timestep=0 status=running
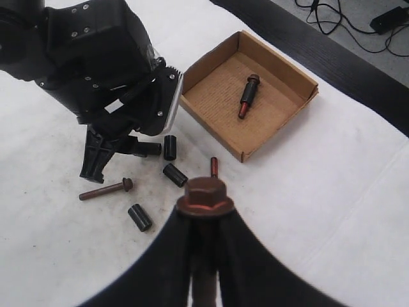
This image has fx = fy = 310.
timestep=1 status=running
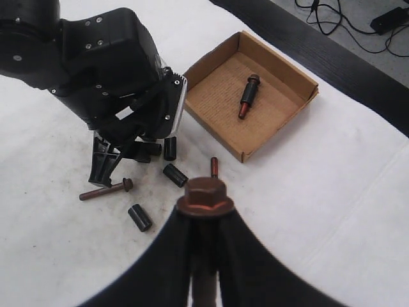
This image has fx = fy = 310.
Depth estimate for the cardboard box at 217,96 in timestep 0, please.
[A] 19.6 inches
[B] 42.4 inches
A

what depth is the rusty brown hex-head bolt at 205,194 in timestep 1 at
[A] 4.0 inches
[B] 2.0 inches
A

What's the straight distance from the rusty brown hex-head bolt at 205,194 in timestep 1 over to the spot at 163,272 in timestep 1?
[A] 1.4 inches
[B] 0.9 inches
A

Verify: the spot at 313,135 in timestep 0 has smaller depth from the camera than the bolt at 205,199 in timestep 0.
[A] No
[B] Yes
A

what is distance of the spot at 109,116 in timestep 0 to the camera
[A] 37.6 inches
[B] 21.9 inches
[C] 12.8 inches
C

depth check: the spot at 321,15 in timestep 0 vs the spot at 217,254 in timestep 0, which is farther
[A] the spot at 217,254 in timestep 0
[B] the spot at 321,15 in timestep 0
B

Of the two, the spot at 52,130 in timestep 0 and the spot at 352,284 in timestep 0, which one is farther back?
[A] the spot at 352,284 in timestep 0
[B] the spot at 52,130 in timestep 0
B

